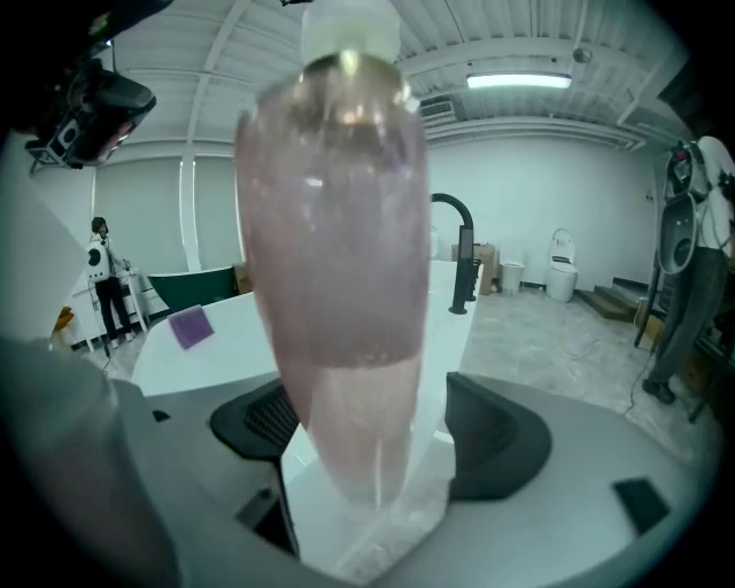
[request] distance camera the surface at <497, 267>
Answer in a sentence.
[reply] The scene depth at the surface at <497, 267> is 8.1 feet.
[request] Estimate how far from the lens the surface at <442, 162> is. Answer in a sentence.
[reply] The camera sees the surface at <442, 162> at a depth of 8.3 feet.
[request] Give an estimate of the distance between the surface at <503, 210> and the surface at <453, 139>. Reply in plain English.
[reply] Straight-line distance, the surface at <503, 210> to the surface at <453, 139>: 4.9 feet.
[request] Tell me the distance between the surface at <508, 170> and the surface at <485, 233>. Answer in a sentence.
[reply] As the crow flies, the surface at <508, 170> to the surface at <485, 233> is 3.7 feet.
